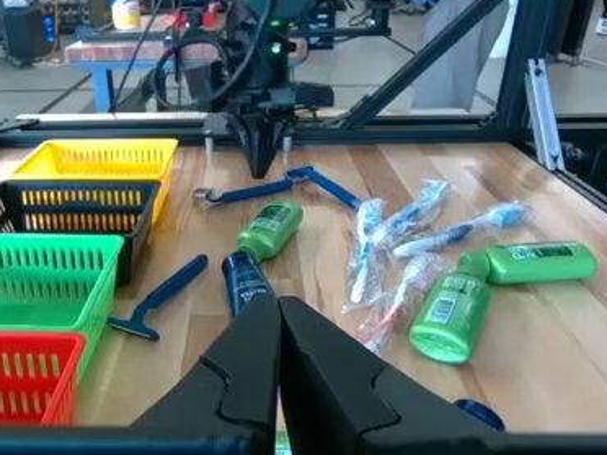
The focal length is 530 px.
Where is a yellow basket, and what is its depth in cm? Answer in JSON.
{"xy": [66, 159], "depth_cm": 61.4}
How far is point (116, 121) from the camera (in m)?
0.830
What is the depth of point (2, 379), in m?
0.300
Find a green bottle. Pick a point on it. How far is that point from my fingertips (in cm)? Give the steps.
Where the fingertips would meet: pixel (275, 329), depth ≈ 11.0 cm
Green bottle: pixel (547, 261), depth ≈ 40.8 cm
Ahead = object depth − fingertip depth = 40.8 − 11.0 = 29.8 cm
Right of the fingertips ≈ 23.9 cm
Down from the fingertips ≈ 0.0 cm
Straight-line distance = √(ahead² + right² + down²) = √(29.8² + 23.9² + 0.0²) = 38.2 cm
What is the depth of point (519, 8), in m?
0.654
